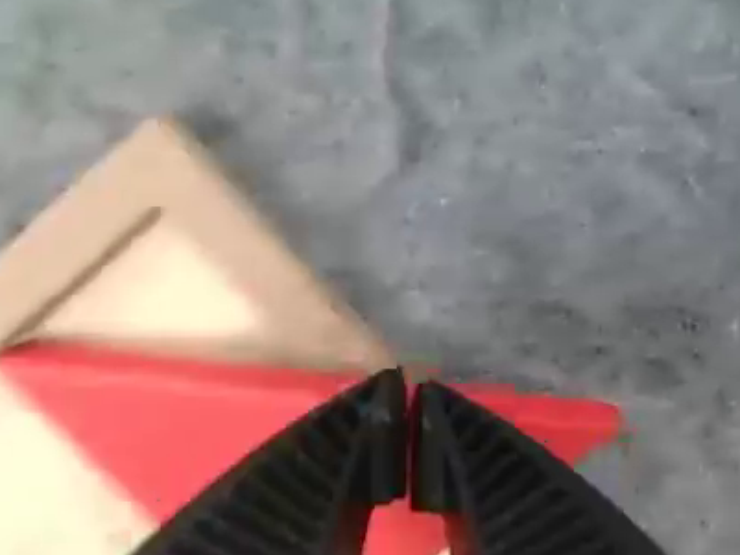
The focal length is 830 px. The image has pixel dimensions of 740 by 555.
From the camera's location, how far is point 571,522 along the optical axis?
0.094 m

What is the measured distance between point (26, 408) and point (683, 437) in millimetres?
111

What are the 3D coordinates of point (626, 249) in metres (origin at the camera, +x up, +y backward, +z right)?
(0.005, -0.136, 0.043)

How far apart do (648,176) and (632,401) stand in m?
0.039

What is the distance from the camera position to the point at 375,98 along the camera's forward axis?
134mm

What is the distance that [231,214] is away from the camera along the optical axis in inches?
5.20

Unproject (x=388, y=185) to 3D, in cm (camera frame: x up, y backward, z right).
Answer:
(1.5, -13.7, 0.3)

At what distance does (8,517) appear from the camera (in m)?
0.149

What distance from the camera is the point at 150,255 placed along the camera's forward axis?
0.141m

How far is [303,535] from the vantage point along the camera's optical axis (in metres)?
0.094

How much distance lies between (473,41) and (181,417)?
7.5cm

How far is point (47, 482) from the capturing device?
148mm

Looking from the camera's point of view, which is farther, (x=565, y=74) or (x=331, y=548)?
(x=565, y=74)

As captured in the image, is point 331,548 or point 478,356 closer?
point 331,548

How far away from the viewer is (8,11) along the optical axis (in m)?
0.137

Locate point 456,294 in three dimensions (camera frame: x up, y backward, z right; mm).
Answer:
(-3, -139, 15)

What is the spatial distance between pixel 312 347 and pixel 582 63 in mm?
64

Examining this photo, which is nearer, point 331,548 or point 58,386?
point 331,548

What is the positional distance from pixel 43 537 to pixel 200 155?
0.071 meters

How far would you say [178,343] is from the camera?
5.63 inches

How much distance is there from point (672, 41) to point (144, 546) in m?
0.105
